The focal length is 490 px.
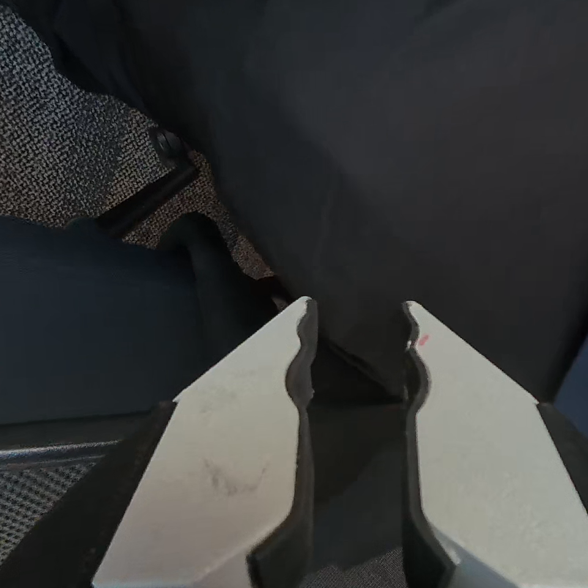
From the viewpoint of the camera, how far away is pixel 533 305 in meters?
0.174

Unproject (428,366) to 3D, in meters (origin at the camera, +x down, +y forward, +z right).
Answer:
(0.016, 0.099, 0.029)

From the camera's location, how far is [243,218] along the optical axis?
31.1cm

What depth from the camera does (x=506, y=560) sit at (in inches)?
2.32

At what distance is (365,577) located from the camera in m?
0.442

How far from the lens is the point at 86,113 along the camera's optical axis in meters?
0.778

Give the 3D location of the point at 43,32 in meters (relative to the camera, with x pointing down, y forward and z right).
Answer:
(-0.270, 0.607, -0.256)

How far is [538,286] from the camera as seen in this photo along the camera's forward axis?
0.563ft

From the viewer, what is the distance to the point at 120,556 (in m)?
0.067

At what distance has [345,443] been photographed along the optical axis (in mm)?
254

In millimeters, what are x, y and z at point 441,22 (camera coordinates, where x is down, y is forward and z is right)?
(-104, 201, 60)

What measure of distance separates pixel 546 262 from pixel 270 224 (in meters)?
0.154

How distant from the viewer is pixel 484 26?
187 mm
